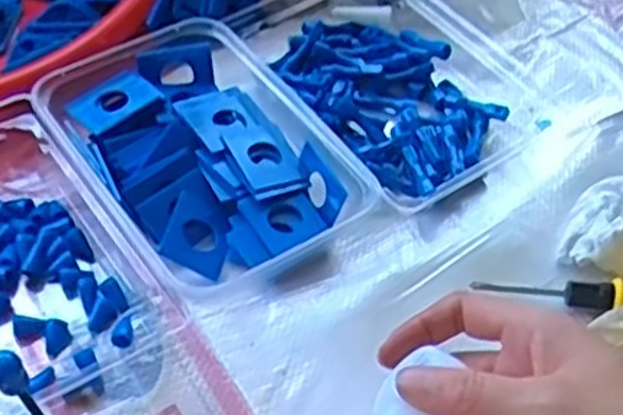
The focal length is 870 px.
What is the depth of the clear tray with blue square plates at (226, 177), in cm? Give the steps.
Endpoints: (89, 58), (306, 284)
Actual size ≈ 16.0 cm
Apparent size = √((306 - 89)² + (284 - 58)²) = 313 px
Distance from the camera = focal length × actual size / apparent size = 870 × 16.0 / 313 = 44.5 cm
